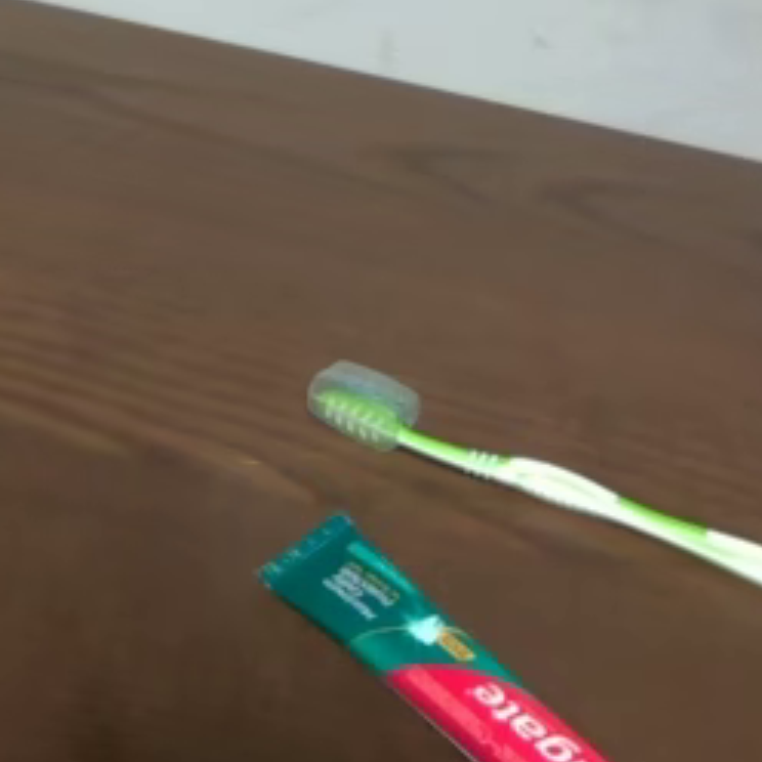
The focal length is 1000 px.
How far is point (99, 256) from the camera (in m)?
0.420
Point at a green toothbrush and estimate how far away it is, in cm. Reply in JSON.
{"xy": [361, 400], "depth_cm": 35.5}
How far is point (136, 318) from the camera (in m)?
0.389
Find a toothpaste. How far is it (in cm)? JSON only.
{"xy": [333, 576], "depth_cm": 29.1}
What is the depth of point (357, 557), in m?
0.295
